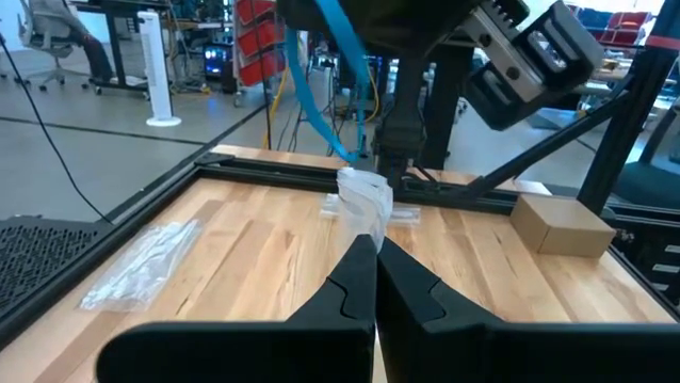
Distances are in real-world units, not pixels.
Question: Can you estimate how far the spot at pixel 188,203 is from the spot at pixel 128,300? Reply in plain English.
Answer: Roughly 0.224 m.

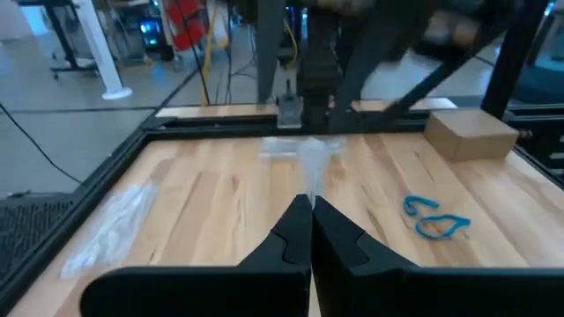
Question: Can you estimate how far the spot at pixel 49,135 is from the spot at pixel 472,112? Reply in plain English.
Answer: Roughly 3.036 m.

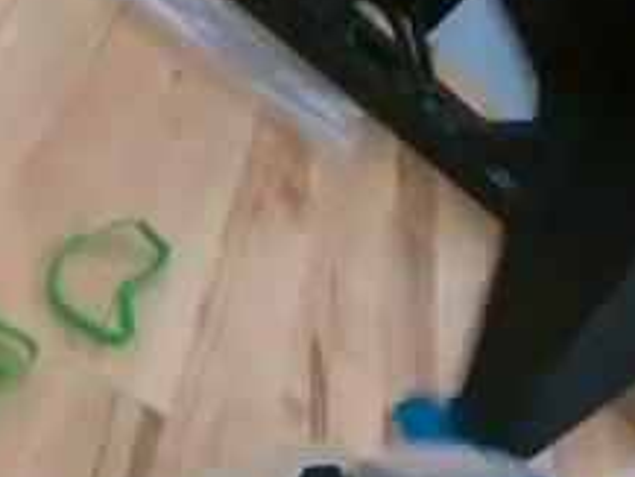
Question: Can you estimate how far the spot at pixel 613,124 is from the spot at pixel 86,21? Reply in plain English.
Answer: Roughly 0.355 m.

